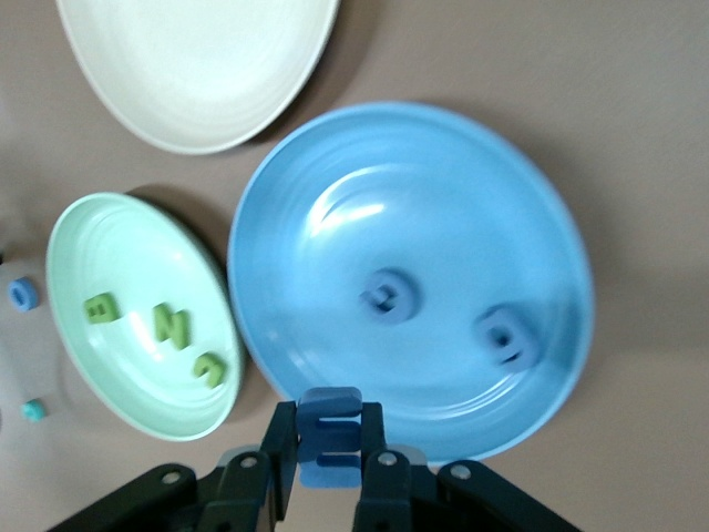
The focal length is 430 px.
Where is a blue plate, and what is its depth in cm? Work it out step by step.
Location: (394, 232)
Edge pixels: (242, 197), (587, 351)
Size in the image = sqrt((587 - 242)^2 + (351 - 197)^2) = 378 px
Actual size ≈ 19.7 cm
Distance from the camera = focal length * actual size / size in the image = 430 * 19.7 / 378 = 22.4 cm
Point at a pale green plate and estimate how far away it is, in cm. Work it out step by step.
Location: (116, 246)
Edge pixels: (111, 193), (176, 439)
Size in the image = sqrt((176 - 111)^2 + (439 - 193)^2) = 254 px
Actual size ≈ 20.2 cm
Distance from the camera = focal length * actual size / size in the image = 430 * 20.2 / 254 = 34.2 cm
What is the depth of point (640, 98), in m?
0.175
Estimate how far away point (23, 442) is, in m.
0.554
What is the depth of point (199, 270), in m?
0.311
